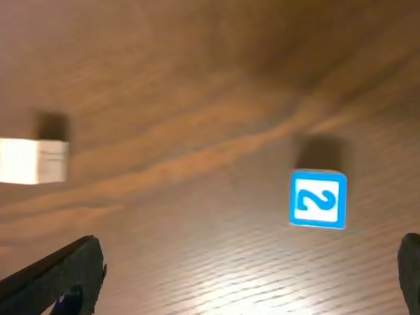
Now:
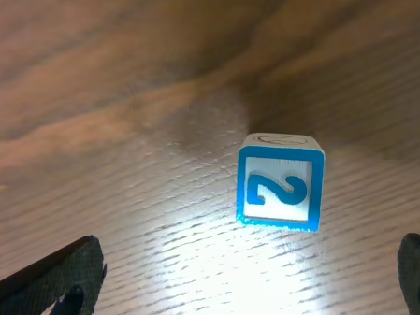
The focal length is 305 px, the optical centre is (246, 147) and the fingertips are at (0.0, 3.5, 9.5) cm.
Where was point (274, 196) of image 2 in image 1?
[314, 204]
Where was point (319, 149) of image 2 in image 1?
[344, 174]
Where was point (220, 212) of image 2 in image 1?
[274, 220]
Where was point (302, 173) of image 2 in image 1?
[333, 189]
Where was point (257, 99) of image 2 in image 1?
[301, 146]
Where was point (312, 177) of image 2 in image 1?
[339, 192]
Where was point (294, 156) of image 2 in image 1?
[327, 178]
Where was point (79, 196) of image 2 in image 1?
[176, 212]
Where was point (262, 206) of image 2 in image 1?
[306, 211]
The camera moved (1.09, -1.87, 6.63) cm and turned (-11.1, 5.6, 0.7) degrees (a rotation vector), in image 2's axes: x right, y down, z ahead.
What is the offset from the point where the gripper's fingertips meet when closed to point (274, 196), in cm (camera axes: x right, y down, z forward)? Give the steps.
In image 1: (314, 204)
Lens distortion: small
With the camera's turn undone = (314, 204) rotated by (11.1, -5.6, -0.7) degrees = (283, 143)
Disparity in y = 143 - 196 = -53 px
Pixels from centre = 143 - 147 = -4 px
Depth = (focal length * move down - pixels from centre * move ahead) / disparity = (305 * (-1.87) - (-4) * 6.63) / (-53) = (-570.35 - (-26.52)) / (-53) = -543.83 / (-53) = 10.3 cm
Right of the camera = (x - centre x) * depth / focal length = (274 - 246) * 10.3 / 305 = 0.9 cm
Down from the camera = (y - centre y) * depth / focal length = (196 - 147) * 10.3 / 305 = 1.7 cm
Offset = (right, down, depth) - fingertips = (0.9, 1.7, 10.3) - (0.0, 3.5, 9.5) = (0.9, -1.8, 0.8) cm
If I closed now, would that point be between the fingertips? no
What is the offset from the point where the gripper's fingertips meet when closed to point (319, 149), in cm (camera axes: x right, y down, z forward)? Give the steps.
In image 1: (344, 174)
Lens distortion: small
With the camera's turn undone = (344, 174) rotated by (11.1, -5.6, -0.7) degrees = (312, 114)
Disparity in y = 114 - 149 = -35 px
Pixels from centre = 114 - 147 = -33 px
Depth = (focal length * move down - pixels from centre * move ahead) / disparity = (305 * (-1.87) - (-33) * 6.63) / (-35) = (-570.35 - (-218.79)) / (-35) = -351.56 / (-35) = 10.0 cm
Right of the camera = (x - centre x) * depth / focal length = (319 - 246) * 10.0 / 305 = 2.4 cm
Down from the camera = (y - centre y) * depth / focal length = (149 - 147) * 10.0 / 305 = 0.1 cm
Offset = (right, down, depth) - fingertips = (2.4, 0.1, 10.0) - (0.0, 3.5, 9.5) = (2.4, -3.4, 0.5) cm
If I closed now, would that point be between the fingertips? no
